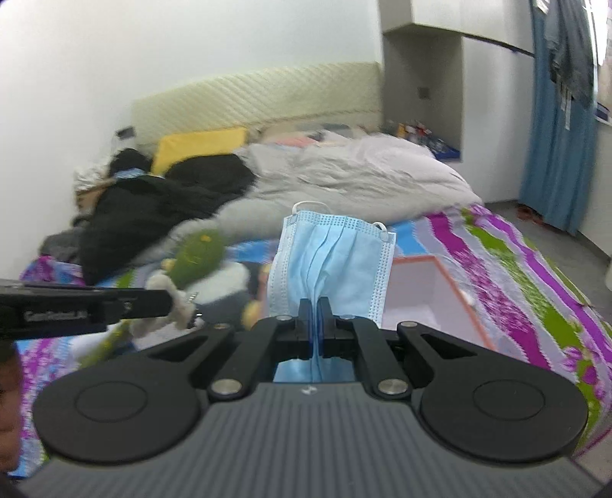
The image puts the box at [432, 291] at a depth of 487 mm.
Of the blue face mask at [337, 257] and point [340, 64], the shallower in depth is the blue face mask at [337, 257].
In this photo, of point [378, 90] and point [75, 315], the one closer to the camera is point [75, 315].
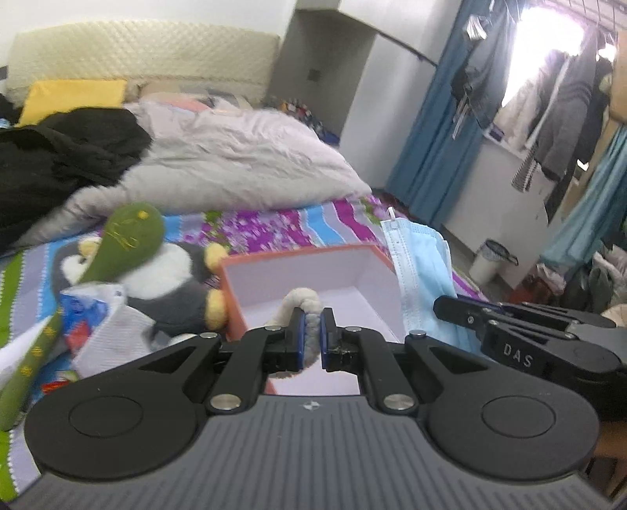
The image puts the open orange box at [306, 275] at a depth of 539 mm.
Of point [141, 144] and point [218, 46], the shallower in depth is point [141, 144].
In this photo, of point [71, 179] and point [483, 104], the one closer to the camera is point [71, 179].
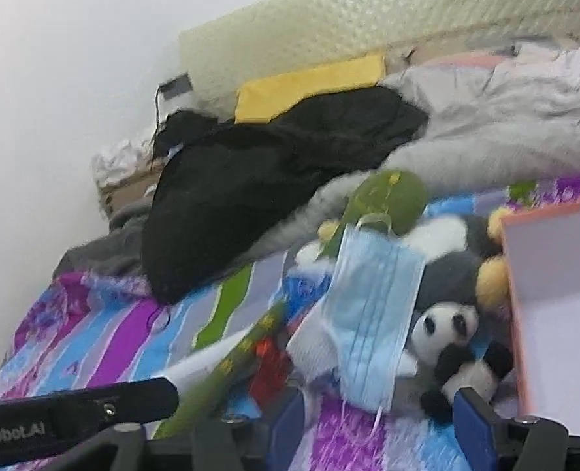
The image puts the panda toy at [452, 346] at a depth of 413 mm.
